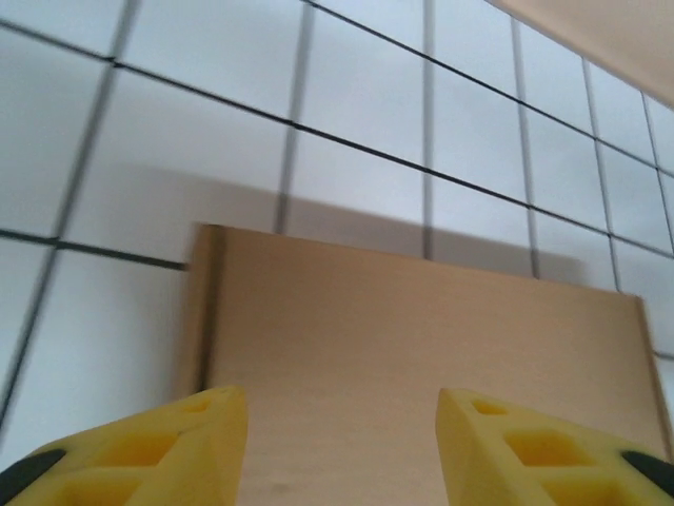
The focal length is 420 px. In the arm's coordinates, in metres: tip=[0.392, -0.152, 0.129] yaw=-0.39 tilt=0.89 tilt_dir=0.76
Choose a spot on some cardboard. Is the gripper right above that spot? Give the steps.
Cardboard: pixel (340, 339)
Where the gripper would land: (253, 402)
Error right in the picture: about 0.035 m
Error up in the picture: about 0.025 m
Picture right, in the arm's axes = (cos(yaw), sin(yaw)) = (cos(-0.39), sin(-0.39)) = (0.925, -0.380)
Picture up, in the arm's axes = (-sin(yaw), cos(yaw)) = (0.380, 0.925)
Move = error right * picture right + error up * picture up = 0.035 * (0.925, -0.380) + 0.025 * (0.380, 0.925) = (0.042, 0.010) m
New position = tip + move = (0.392, -0.152) + (0.042, 0.010) = (0.434, -0.142) m
Length of the move = sqrt(0.042^2 + 0.010^2) = 0.043 m
Lined up (within 0.02 m)? 0.043 >= 0.02, so no
